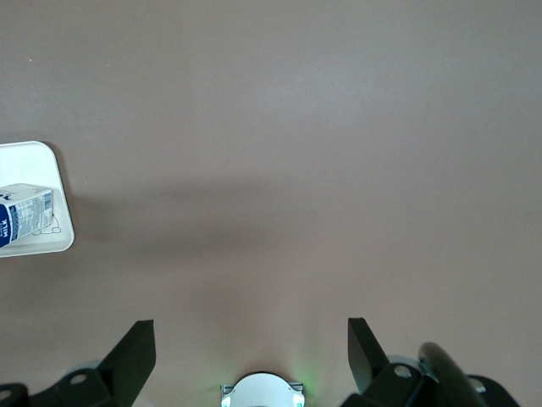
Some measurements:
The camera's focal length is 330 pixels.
Estimate how far from the lens pixel [511, 330] is. Round it. Write numbers in words.

Twenty-eight inches

distance from pixel [102, 243] to pixel [511, 330]? Round it. Write numbers in words.

Thirty-five inches

distance from camera to pixel [516, 247]? Round it. Write numbers in words.

Twenty-six inches

What is the distance between the camera and pixel [102, 243]? Round it. Write numbers in words.

Twenty-six inches

If I'm looking through this camera, how far away is pixel [356, 64]? Round it. Write numbers in words.

Twenty-three inches

distance from pixel [516, 247] to pixel [14, 308]? Round it. Write numbers in words.

Forty-two inches

Report the depth value at pixel [406, 298]. Round it. Write numbers in words.

Twenty-seven inches

Find the distance between pixel [315, 161] and pixel [356, 64]. Round it. Write numbers in words.

Seven inches

